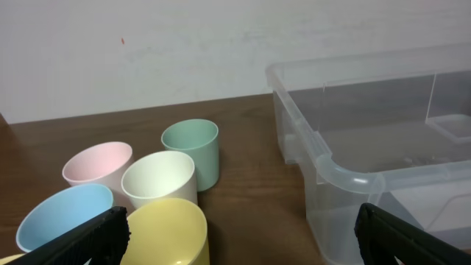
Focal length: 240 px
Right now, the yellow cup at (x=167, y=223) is 15.5cm from the gripper tips.
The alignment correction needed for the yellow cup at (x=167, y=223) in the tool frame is 6.5cm left and 10.4cm down.
